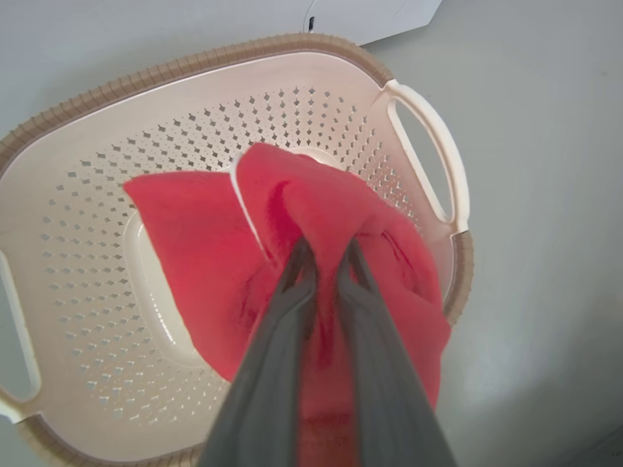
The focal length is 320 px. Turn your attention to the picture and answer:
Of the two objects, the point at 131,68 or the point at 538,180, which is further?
the point at 538,180

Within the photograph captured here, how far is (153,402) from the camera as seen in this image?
25.4cm

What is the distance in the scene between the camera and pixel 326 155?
350 millimetres

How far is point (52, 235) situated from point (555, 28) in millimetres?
637

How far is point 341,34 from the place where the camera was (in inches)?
12.61

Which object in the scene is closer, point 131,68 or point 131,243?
point 131,68

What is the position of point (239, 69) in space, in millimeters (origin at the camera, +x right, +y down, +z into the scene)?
(-54, -122, 237)

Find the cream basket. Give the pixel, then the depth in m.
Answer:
(179, 71), 0.226 m

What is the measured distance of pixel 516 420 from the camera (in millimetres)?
340

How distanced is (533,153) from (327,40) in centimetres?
31.6

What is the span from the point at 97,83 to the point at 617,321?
59.9 cm

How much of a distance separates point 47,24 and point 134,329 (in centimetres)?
24.7

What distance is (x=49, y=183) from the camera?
0.247m

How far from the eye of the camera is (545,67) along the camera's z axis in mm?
402

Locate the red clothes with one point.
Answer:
(206, 246)

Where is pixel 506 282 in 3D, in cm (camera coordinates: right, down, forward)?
(22.8, 5.8, 36.0)

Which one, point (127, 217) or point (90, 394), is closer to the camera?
point (90, 394)

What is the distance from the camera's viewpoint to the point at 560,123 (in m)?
0.388

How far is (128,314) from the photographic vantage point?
0.307 meters
